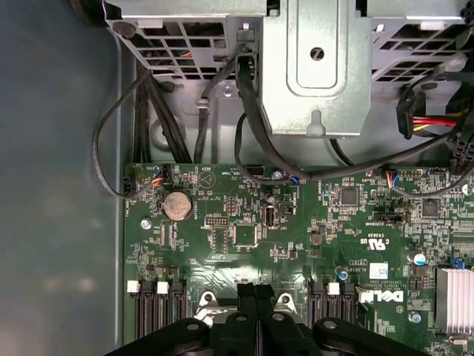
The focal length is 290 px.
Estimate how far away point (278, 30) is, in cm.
12.9
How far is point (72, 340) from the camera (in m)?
0.16
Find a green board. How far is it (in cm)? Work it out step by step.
Pixel: (331, 224)
Edges: (125, 228), (440, 267)
Size in pixels = √((440 - 125)² + (267 - 228)²) = 317 px
Physical size ≈ 22.8 cm
Depth = focal length × physical size / size in pixels = 290 × 22.8 / 317 = 20.9 cm
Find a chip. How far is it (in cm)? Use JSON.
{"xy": [349, 193], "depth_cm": 20.9}
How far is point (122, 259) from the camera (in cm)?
21.3
